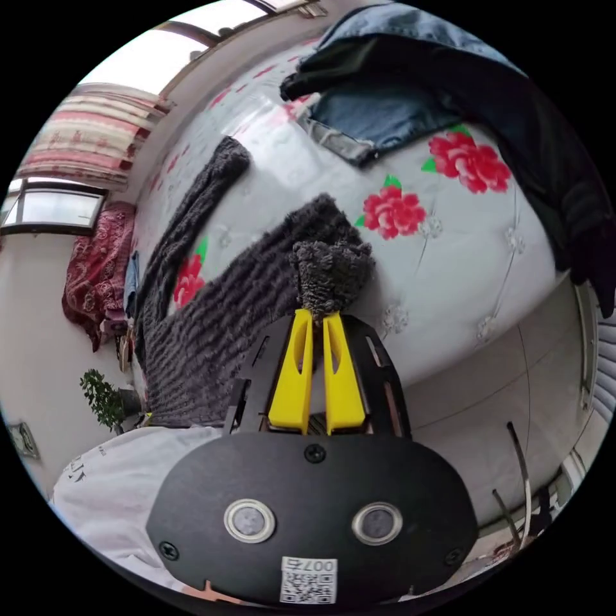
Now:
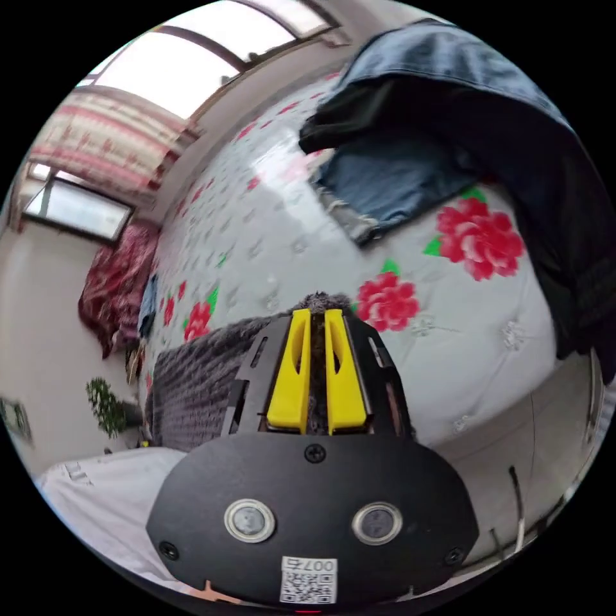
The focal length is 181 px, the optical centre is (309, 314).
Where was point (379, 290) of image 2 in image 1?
[384, 201]
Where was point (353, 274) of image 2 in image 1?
[355, 190]
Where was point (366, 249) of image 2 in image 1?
[365, 169]
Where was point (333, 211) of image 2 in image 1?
[327, 140]
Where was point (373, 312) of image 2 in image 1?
[382, 221]
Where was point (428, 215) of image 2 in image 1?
[420, 141]
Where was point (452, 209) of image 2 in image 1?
[441, 139]
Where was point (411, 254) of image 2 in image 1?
[410, 170]
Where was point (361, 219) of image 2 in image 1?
[358, 142]
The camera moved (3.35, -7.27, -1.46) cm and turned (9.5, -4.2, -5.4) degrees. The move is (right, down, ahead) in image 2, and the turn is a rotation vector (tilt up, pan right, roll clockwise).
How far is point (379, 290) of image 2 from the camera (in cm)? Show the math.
In image 1: (384, 201)
Lens distortion: too large to triangulate
Estimated depth ≈ 23.1 cm
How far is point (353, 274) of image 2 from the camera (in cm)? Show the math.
In image 1: (355, 190)
Lens distortion: too large to triangulate
Estimated depth ≈ 25.4 cm
